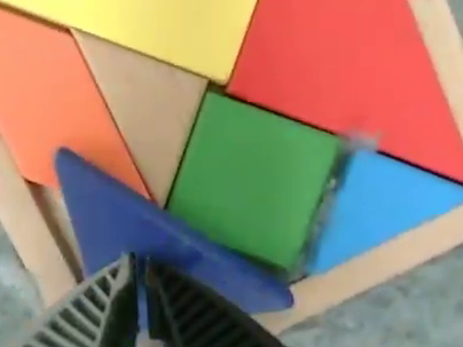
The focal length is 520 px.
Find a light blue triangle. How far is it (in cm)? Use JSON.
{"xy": [393, 200], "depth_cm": 12.8}
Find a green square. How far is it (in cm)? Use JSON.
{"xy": [250, 178], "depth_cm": 12.6}
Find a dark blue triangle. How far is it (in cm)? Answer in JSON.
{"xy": [130, 229], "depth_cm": 12.2}
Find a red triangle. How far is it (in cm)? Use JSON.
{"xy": [342, 62], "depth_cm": 12.5}
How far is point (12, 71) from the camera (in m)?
0.121
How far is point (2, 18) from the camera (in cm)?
12.0
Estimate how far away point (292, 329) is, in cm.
14.0
